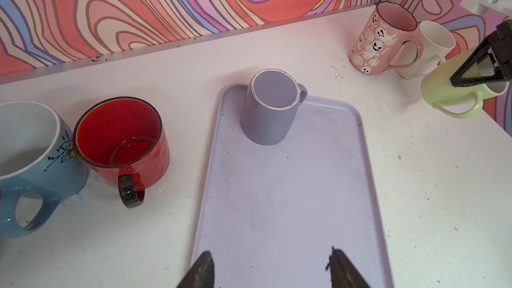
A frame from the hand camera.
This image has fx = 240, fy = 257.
Operator: If the arm must stay on the far side of the red mug at pixel column 120, row 133 from the blue mug at pixel column 10, row 150, which side of the red mug at pixel column 120, row 133 should it be on, right or left?
Robot: Right
Operator: Reading the image from left to right, which do you come to first, the blue mug at pixel column 10, row 150 or the red mug at pixel column 120, row 133?
Robot: The blue mug
